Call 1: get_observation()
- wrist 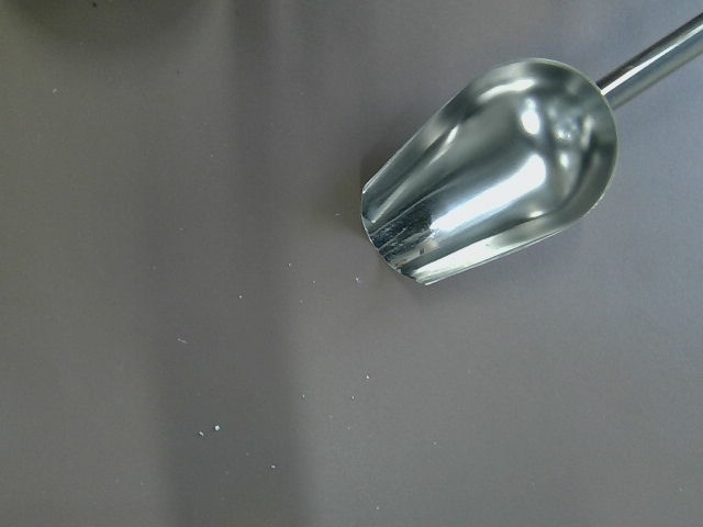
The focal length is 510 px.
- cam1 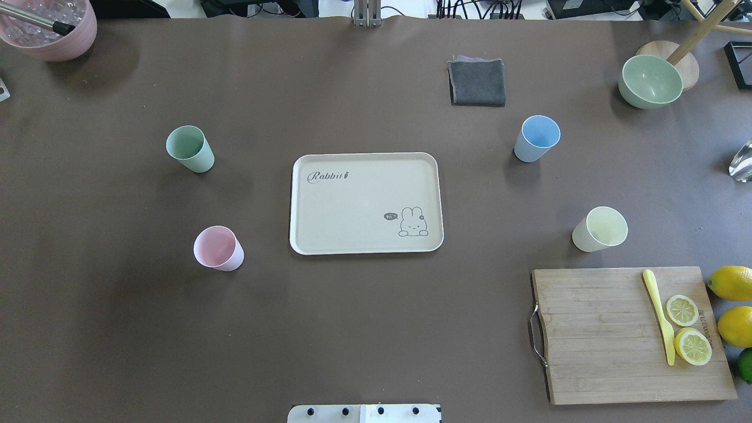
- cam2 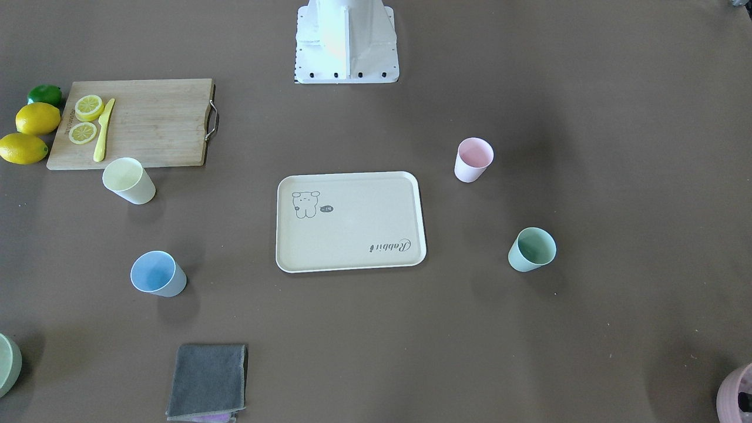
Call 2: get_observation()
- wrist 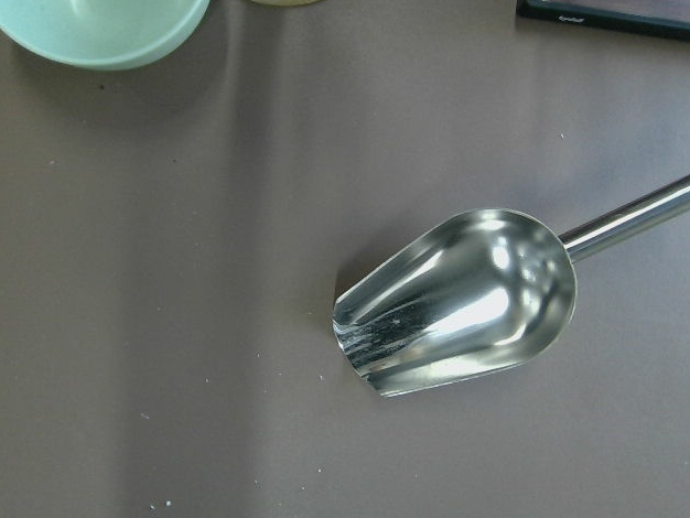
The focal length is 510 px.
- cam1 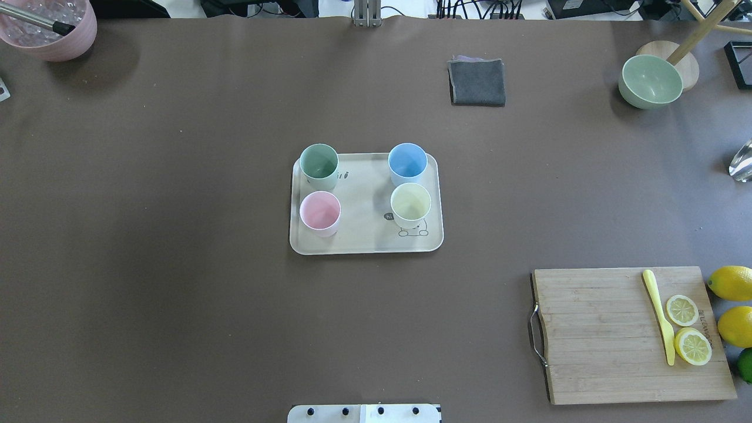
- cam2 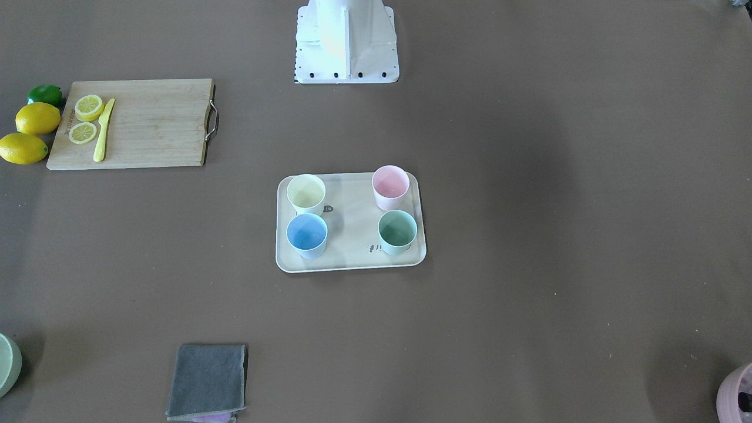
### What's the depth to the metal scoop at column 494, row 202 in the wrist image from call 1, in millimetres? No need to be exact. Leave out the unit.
295

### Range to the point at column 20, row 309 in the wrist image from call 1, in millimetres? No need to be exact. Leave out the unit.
323

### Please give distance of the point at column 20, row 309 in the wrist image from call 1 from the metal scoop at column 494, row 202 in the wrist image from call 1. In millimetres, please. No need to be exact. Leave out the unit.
303

